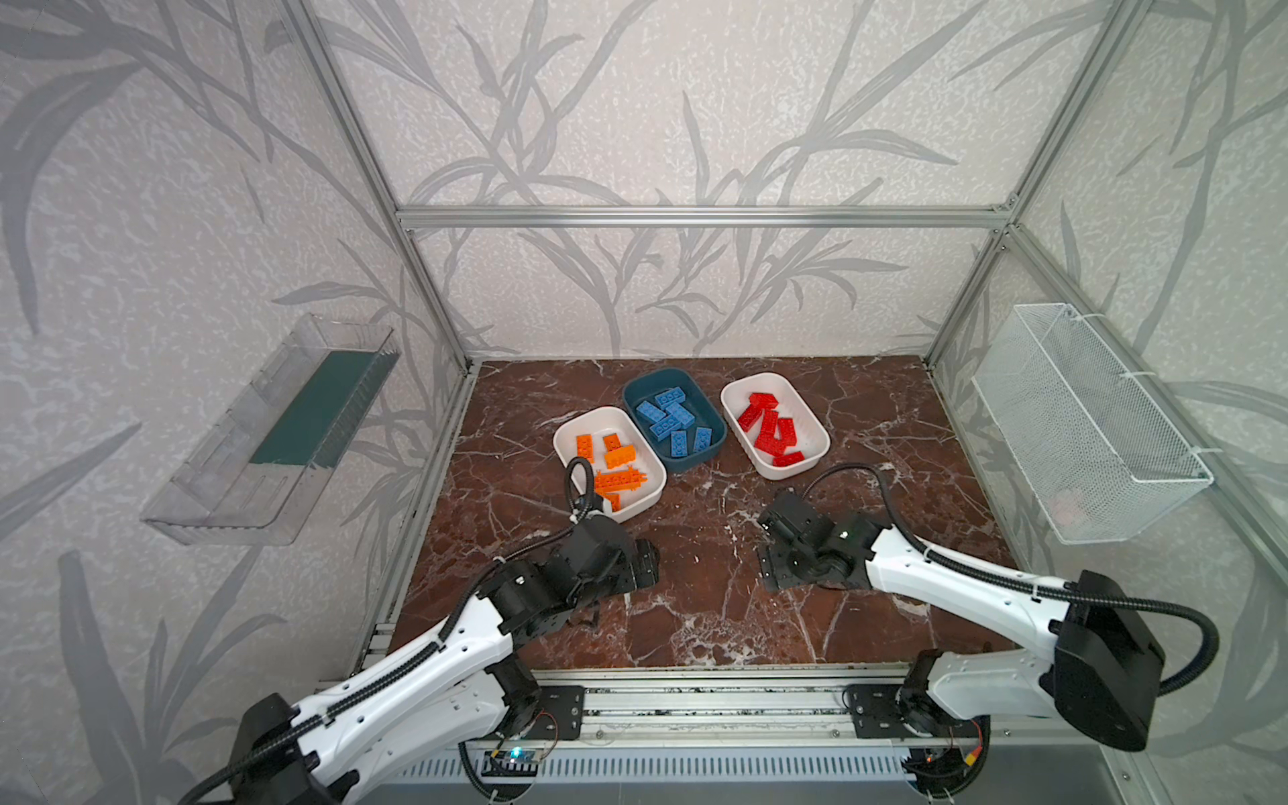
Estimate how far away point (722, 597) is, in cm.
86.7
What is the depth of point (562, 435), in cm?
102.0
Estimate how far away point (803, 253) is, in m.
1.06
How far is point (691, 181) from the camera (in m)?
0.94
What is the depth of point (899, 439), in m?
1.09
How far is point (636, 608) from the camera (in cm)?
85.4
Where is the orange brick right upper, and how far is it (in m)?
(616, 457), 1.023 m
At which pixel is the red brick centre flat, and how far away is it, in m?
(780, 456), 1.037 m
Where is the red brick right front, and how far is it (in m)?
(748, 417), 1.083 m
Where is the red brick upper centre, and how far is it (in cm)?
(761, 405), 110.2 cm
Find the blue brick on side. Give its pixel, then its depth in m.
(669, 397), 1.125 m
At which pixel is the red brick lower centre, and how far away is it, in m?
(767, 441), 1.058 m
